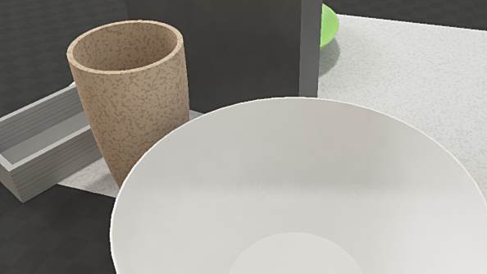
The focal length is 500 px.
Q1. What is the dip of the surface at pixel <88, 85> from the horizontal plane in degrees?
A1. ~89 deg

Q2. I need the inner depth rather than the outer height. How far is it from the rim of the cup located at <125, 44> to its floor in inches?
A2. ~4.2 inches

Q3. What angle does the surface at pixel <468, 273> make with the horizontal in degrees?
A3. ~70 deg

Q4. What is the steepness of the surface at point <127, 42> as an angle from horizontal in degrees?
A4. ~89 deg

